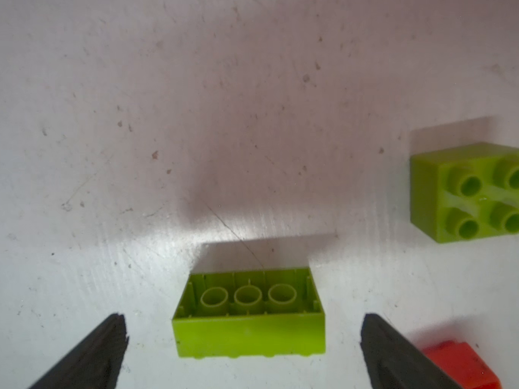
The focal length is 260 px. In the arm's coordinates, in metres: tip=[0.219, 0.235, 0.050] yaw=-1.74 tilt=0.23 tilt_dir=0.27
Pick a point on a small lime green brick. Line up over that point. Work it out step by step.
Small lime green brick: pixel (469, 184)
Going straight down, the gripper lands at: (246, 263)
Offset right in the picture ≈ 0.084 m
Offset up in the picture ≈ 0.048 m
Picture right, in the arm's axes = (cos(yaw), sin(yaw)) = (cos(-1.74), sin(-1.74)) = (-0.168, -0.986)
Picture up, in the arm's axes = (-sin(yaw), cos(yaw)) = (0.986, -0.168)
Move = offset right × picture right + offset up × picture up = 0.084 × (-0.168, -0.986) + 0.048 × (0.986, -0.168) = (0.033, -0.091) m
Target = tip + move = (0.219, 0.235) + (0.033, -0.091) = (0.252, 0.144) m
Distance to move = √(0.033² + (-0.091)²) = 0.097 m
Lined up before moving (within 0.02 m)? 0.097 ≥ 0.02, so no
